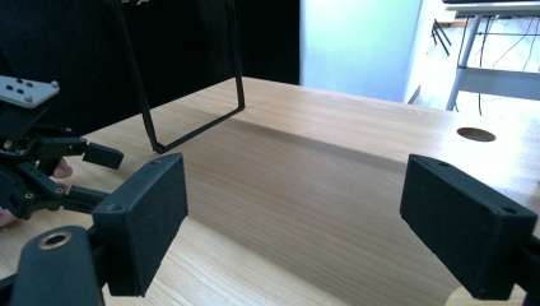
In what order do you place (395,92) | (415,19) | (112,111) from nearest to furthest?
1. (112,111)
2. (415,19)
3. (395,92)

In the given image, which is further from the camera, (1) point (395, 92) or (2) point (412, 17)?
(1) point (395, 92)

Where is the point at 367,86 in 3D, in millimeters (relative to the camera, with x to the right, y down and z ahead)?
(644, -435, 1812)

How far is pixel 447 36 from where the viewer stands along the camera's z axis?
411.6 centimetres

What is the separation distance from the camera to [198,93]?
0.641 meters

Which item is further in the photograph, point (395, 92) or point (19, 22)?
point (395, 92)

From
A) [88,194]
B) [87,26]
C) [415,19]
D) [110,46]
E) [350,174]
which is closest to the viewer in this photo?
[88,194]

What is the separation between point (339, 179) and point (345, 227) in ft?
0.263

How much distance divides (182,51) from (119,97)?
0.409 m

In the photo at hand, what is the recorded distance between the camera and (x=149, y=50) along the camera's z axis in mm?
1282

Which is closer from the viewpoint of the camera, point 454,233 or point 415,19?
point 454,233

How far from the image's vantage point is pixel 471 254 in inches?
2.74

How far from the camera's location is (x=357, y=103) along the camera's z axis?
1.806 ft

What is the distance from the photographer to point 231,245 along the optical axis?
257 millimetres

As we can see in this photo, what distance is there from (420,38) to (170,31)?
1.514 meters

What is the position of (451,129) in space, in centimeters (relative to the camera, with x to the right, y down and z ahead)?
(29.2, -3.7, 44.1)

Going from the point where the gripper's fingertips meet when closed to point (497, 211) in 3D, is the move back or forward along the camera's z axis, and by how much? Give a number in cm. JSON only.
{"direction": "back", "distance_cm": 4.9}

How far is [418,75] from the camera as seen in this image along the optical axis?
209.9 cm

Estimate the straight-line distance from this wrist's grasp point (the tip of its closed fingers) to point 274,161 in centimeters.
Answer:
26.6

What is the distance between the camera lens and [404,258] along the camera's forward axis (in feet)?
0.781

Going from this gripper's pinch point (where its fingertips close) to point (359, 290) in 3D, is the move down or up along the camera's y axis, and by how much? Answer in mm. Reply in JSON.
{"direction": "down", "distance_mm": 101}

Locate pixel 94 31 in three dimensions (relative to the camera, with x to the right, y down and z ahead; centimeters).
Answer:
(-68.3, -47.4, 107.6)

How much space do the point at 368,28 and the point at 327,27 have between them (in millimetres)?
254

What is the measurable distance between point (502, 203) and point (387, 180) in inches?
11.14

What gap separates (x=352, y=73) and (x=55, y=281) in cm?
194.4

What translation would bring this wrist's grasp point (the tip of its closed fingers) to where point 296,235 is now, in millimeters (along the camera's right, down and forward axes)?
(17, 73, 153)

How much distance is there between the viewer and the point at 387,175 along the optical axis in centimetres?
34.2
